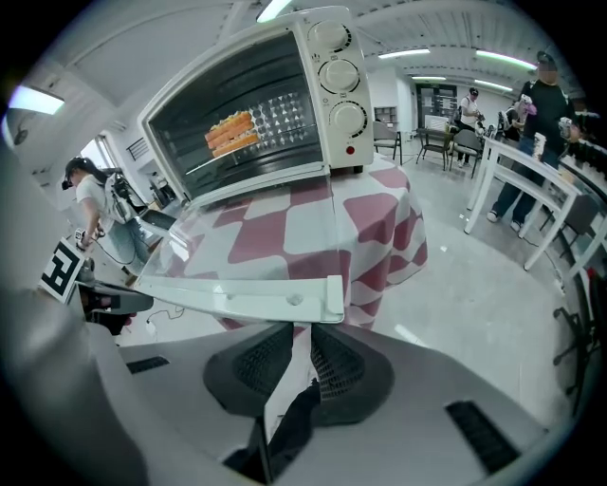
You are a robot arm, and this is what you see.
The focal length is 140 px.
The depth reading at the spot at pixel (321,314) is 4 inches.
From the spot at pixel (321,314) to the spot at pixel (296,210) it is 5 inches.
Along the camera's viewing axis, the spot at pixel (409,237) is 9 inches out.
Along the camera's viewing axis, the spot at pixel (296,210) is 7 inches out.
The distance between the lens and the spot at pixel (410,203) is 8 inches.
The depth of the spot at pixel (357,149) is 7 inches.
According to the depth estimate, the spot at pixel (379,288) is 8 inches from the camera.
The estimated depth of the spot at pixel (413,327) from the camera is 22 inches.
